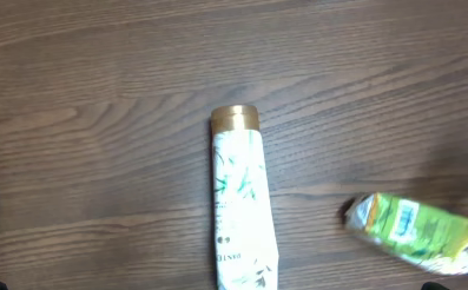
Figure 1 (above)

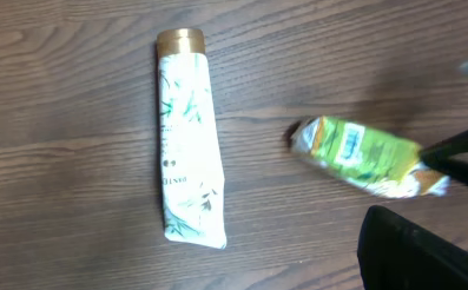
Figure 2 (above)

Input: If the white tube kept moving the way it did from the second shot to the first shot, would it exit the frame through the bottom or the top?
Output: The bottom.
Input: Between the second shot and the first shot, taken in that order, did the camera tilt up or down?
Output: Up.
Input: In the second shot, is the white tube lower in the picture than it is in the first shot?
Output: No.
